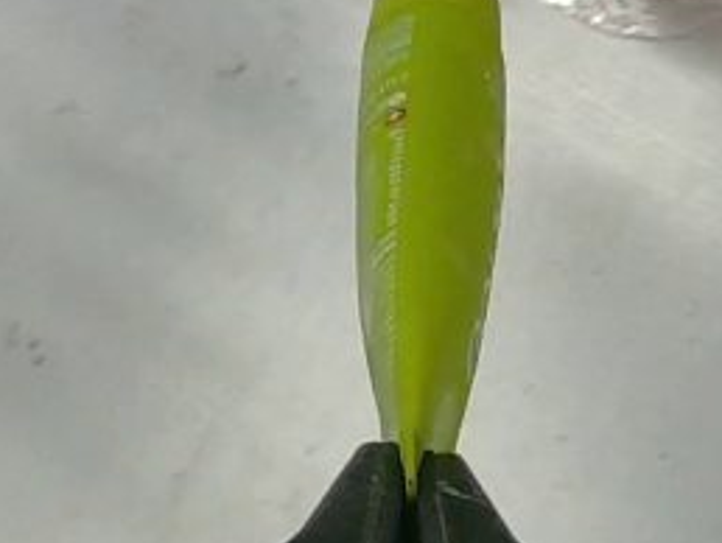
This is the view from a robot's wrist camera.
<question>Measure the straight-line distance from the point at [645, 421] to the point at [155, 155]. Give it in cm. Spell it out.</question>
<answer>twenty-three centimetres</answer>
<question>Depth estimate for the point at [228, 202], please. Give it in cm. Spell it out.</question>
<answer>forty-six centimetres</answer>
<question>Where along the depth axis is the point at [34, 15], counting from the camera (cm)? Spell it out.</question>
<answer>forty-nine centimetres</answer>
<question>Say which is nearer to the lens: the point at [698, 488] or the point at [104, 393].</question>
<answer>the point at [698, 488]</answer>
